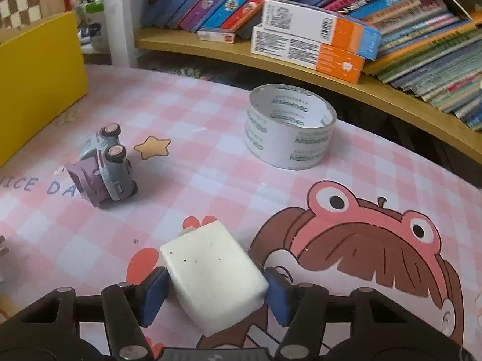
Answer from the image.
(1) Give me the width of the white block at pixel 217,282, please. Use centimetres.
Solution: I'd say 4.0 cm.
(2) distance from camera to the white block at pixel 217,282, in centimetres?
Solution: Approximately 12.6 cm.
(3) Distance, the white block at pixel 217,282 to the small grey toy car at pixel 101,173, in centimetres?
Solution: Around 11.1 cm, point to point.
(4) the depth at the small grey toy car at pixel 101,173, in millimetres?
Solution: I'd say 176 mm.
